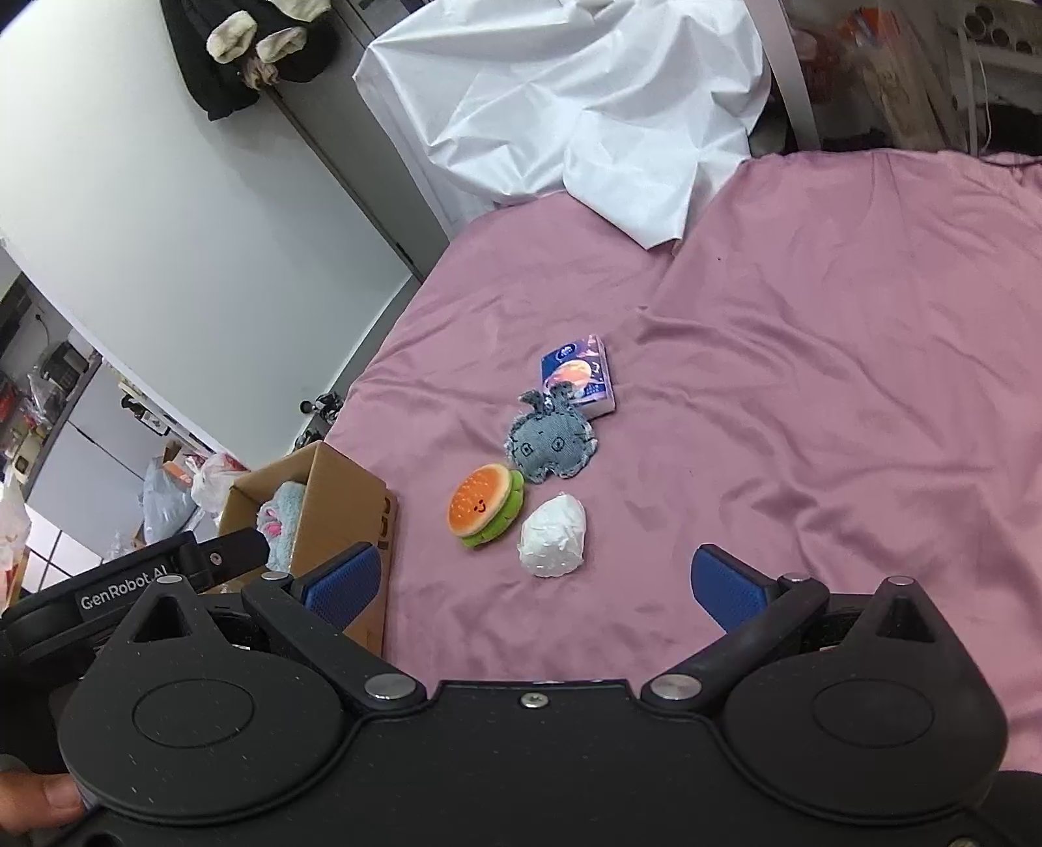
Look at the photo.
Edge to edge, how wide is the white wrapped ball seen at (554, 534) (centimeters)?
Roughly 4cm.
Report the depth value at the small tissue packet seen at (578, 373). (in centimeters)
The depth is 35cm.
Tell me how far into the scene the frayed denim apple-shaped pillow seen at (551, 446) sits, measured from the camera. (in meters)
I'd estimate 0.33m.
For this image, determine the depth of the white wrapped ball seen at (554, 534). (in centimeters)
27cm or so.
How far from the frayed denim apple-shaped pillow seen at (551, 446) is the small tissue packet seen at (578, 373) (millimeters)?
They're about 62mm apart.
